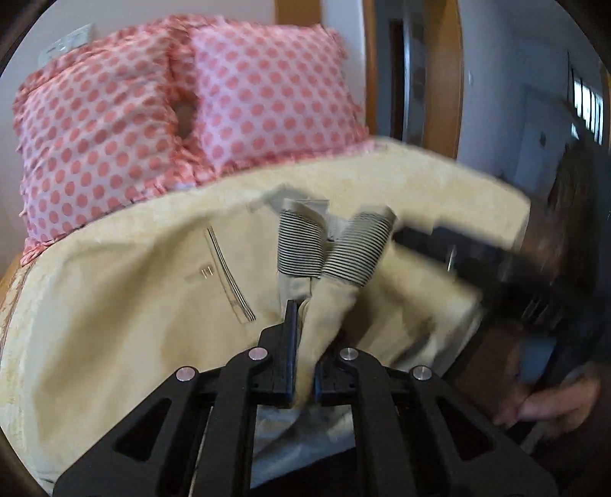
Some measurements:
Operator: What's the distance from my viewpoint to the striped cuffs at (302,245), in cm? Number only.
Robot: 11.7
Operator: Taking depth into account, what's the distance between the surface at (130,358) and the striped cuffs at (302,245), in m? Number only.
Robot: 0.141
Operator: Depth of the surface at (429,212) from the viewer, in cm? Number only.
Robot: 27.6
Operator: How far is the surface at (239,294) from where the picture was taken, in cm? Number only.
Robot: 16.0
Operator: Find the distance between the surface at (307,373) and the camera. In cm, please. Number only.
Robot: 7.5
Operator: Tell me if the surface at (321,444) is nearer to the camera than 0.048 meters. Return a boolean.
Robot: False
